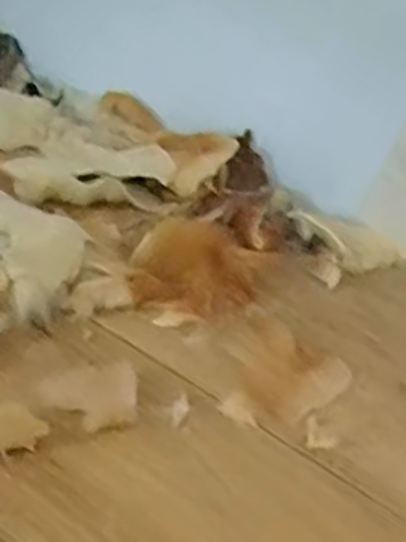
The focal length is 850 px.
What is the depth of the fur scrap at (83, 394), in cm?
68.5
